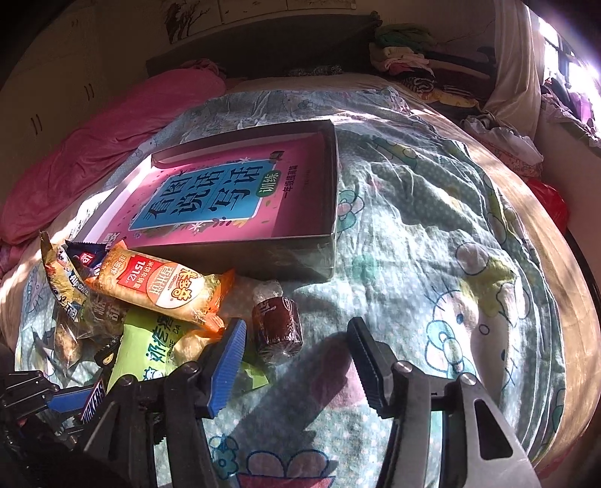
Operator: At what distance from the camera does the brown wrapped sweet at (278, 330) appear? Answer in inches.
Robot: 4.5 in
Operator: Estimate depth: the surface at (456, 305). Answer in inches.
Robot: 5.0 in
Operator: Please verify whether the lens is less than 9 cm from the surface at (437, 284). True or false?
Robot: false
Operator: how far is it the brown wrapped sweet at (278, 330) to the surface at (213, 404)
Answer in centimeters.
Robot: 5.5 cm
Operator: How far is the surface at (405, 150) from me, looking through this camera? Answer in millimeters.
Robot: 222 mm
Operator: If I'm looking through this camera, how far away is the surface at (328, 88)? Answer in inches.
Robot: 27.4 in
